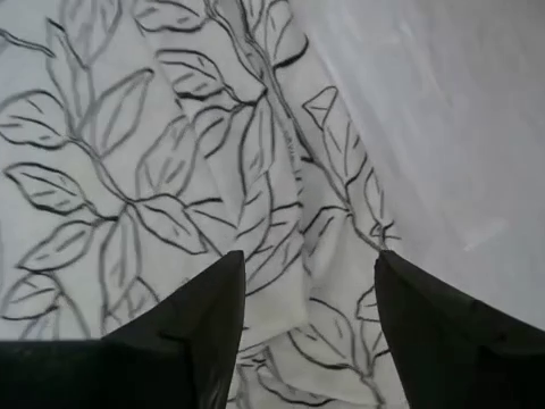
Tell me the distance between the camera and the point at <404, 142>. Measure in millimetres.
191 millimetres.

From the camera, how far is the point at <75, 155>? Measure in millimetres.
198 millimetres, roughly.

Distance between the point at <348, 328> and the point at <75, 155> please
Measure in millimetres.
Close to 172 millimetres.

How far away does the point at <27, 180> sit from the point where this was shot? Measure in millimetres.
The camera is 199 millimetres from the point at <27, 180>.

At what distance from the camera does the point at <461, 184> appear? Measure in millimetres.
189 millimetres from the camera.

